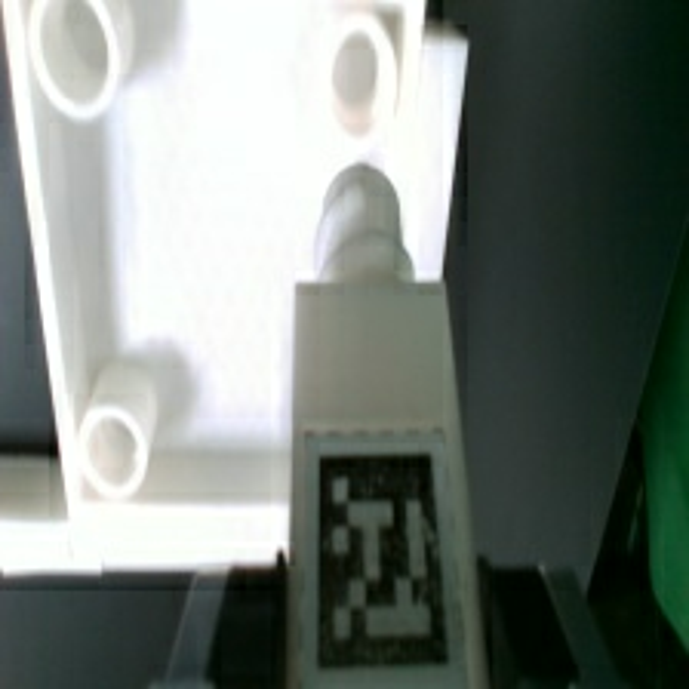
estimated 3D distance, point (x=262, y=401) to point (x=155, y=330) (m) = 0.06
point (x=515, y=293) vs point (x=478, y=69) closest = point (x=478, y=69)
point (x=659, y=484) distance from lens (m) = 0.51
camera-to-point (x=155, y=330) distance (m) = 0.25
